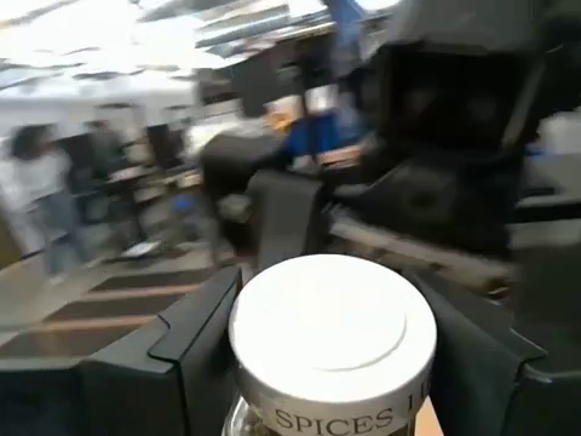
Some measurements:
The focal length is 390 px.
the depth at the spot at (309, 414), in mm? Somewhere near 69 mm.
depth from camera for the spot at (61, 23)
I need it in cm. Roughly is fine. Approximately 453 cm.
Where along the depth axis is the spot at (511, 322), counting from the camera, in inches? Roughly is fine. Estimated at 3 in.
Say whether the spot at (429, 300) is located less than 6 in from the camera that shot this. yes
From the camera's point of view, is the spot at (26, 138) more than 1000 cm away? no
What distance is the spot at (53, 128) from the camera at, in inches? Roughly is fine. 183 in, roughly.
